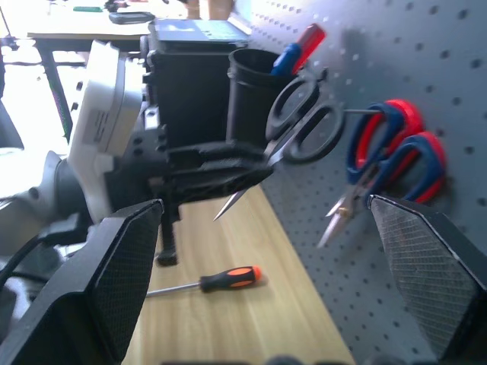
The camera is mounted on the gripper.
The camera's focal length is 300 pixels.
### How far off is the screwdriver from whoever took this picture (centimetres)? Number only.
41.4

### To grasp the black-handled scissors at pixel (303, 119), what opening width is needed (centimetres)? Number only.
5.8

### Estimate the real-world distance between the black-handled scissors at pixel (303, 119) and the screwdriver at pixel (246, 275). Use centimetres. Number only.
27.8

